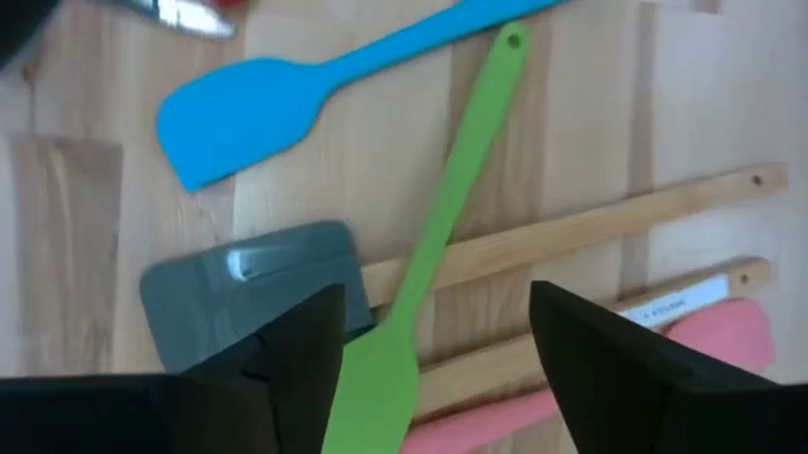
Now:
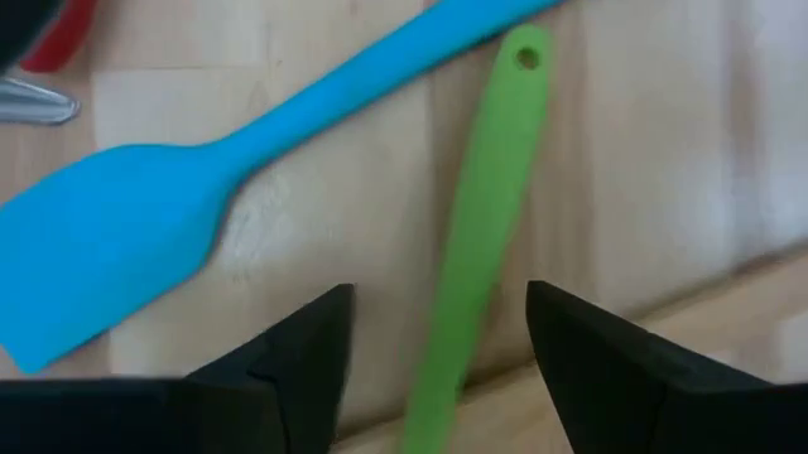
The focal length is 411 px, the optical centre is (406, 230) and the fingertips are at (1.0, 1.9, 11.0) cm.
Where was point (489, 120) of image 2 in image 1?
[487, 76]
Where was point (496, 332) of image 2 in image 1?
[475, 211]
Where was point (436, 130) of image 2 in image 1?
[453, 80]
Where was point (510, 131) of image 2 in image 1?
[499, 85]
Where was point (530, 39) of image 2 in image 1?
[518, 30]
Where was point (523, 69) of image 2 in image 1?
[510, 48]
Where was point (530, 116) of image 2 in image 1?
[512, 78]
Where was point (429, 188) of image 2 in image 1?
[445, 119]
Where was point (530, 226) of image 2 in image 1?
[504, 150]
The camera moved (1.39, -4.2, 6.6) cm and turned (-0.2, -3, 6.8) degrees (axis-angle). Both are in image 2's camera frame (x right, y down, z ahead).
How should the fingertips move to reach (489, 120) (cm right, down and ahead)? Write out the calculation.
In image 1: (487, 76)
Lens distortion: small
With the camera's turn undone = (487, 76) rotated by (0.2, 3, -6.8) degrees = (490, 63)
Disparity in y = 63 − 120 = -57 px
Pixels from centre = 63 − 230 = -167 px
Depth = (focal length × move down − pixels from centre × move ahead) / disparity = (411 × (-4.2) − (-167) × 6.6) / (-57) = (-1726.2 − (-1102.2)) / (-57) = -624 / (-57) = 10.9 cm
Right of the camera = (x − centre x) × depth / focal length = (489 − 406) × 10.9 / 411 = 2.2 cm
Down from the camera = (y − centre y) × depth / focal length = (120 − 230) × 10.9 / 411 = -2.9 cm
From the fingertips = (right, down, depth) − fingertips = (2.2, -2.9, 10.9) − (1.0, 1.9, 11.0) = (1.2, -4.8, -0.1) cm
Between the fingers? no
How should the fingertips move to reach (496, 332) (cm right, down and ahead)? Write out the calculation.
In image 1: (475, 211)
Lens distortion: small
With the camera's turn undone = (475, 211) rotated by (0.2, 3, -6.8) degrees = (494, 200)
Disparity in y = 200 − 332 = -132 px
Pixels from centre = 200 − 230 = -30 px
Depth = (focal length × move down − pixels from centre × move ahead) / disparity = (411 × (-4.2) − (-30) × 6.6) / (-132) = (-1726.2 − (-198)) / (-132) = -1528.2 / (-132) = 11.6 cm
Right of the camera = (x − centre x) × depth / focal length = (496 − 406) × 11.6 / 411 = 2.5 cm
Down from the camera = (y − centre y) × depth / focal length = (332 − 230) × 11.6 / 411 = 2.9 cm
From the fingertips = (right, down, depth) − fingertips = (2.5, 2.9, 11.6) − (1.0, 1.9, 11.0) = (1.5, 1.0, 0.6) cm
Between the fingers? maybe
